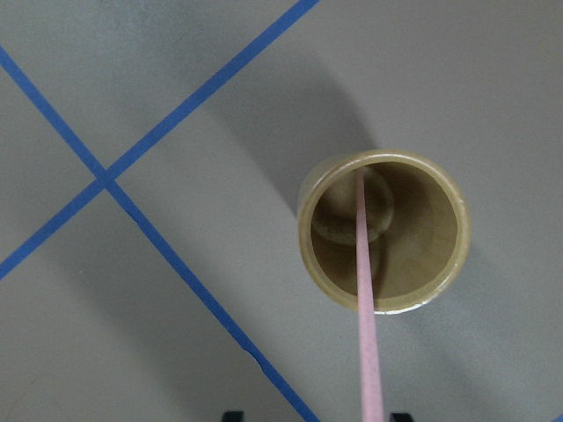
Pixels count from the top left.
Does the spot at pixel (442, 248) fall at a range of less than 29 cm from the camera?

yes

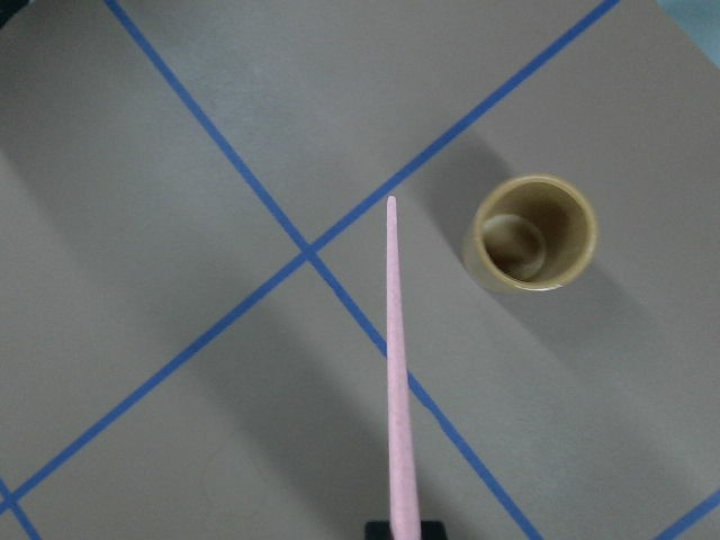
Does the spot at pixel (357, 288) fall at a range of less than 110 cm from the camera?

yes

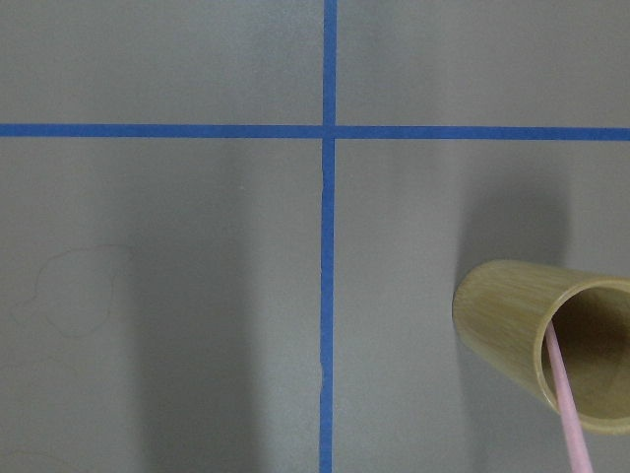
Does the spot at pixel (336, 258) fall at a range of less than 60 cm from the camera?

yes

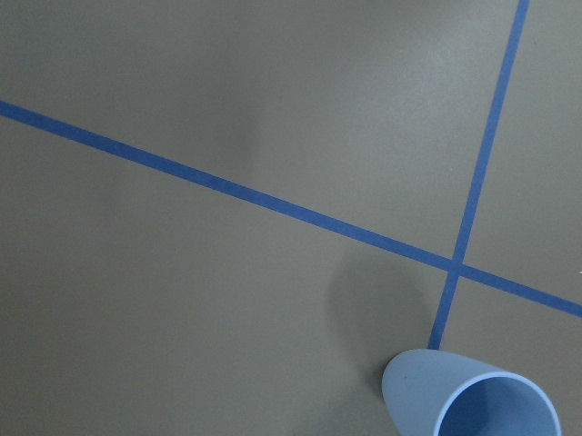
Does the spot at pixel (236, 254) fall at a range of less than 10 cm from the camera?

no

